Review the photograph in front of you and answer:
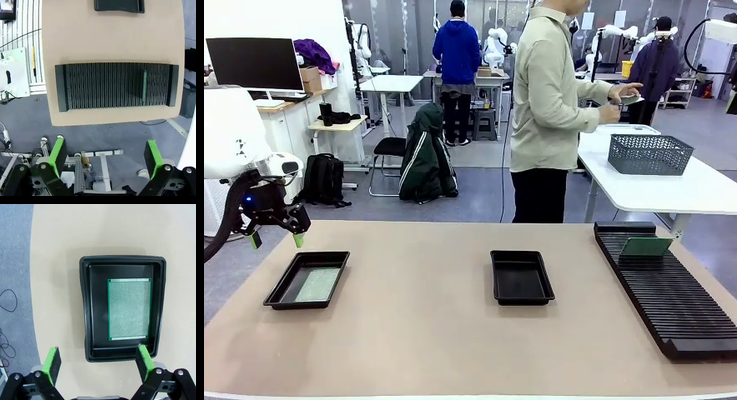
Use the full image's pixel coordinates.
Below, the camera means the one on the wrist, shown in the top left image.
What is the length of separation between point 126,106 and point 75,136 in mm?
1185

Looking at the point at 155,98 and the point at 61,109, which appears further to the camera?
the point at 155,98

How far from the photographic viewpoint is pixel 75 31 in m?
0.509

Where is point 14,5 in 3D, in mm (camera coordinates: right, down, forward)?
(-429, -472, 551)

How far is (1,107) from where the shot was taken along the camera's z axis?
148.4 cm

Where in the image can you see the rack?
[116, 85]

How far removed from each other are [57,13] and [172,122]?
1022 mm

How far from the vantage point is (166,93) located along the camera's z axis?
575 millimetres

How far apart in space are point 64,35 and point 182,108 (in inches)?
48.46

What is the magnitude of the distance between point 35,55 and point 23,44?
0.088 m

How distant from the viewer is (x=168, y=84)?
56.4cm

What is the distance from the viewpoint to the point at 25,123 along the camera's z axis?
1557 millimetres

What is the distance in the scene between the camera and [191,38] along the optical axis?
1369 mm

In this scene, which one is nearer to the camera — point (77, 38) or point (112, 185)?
point (77, 38)

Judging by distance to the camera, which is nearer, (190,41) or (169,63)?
(169,63)

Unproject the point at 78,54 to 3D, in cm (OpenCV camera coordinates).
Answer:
(-7.4, -16.5, 53.6)

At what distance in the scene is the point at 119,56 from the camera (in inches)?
21.61

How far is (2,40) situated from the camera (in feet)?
1.993
